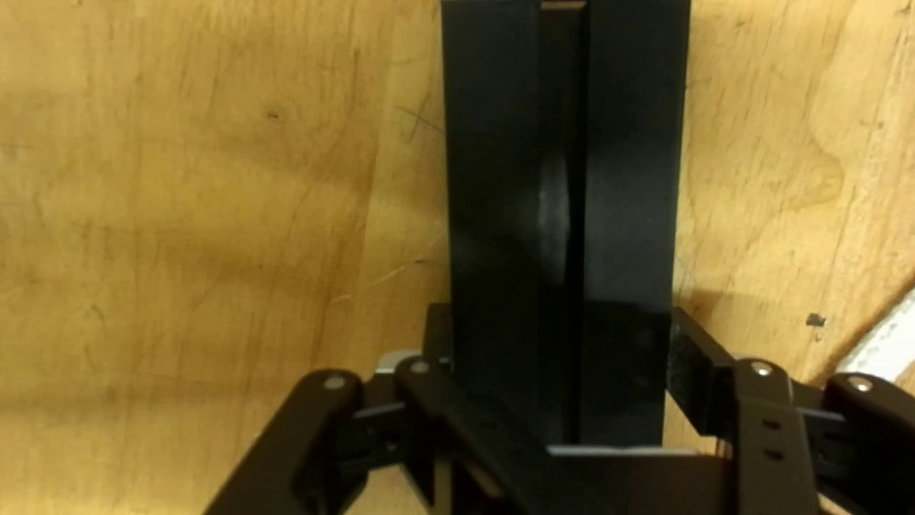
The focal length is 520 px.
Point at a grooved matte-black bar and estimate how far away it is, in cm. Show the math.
Pixel: (640, 27)
Endpoints: (585, 220), (675, 222)
Size in pixels = sqrt((675 - 585)^2 + (222 - 220)^2) = 90 px
True size: about 2.4 cm
Depth = focal length * true size / size in pixels = 520 * 2.4 / 90 = 13.9 cm
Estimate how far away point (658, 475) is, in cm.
8.9
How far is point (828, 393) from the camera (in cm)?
11.7
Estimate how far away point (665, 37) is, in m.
0.13
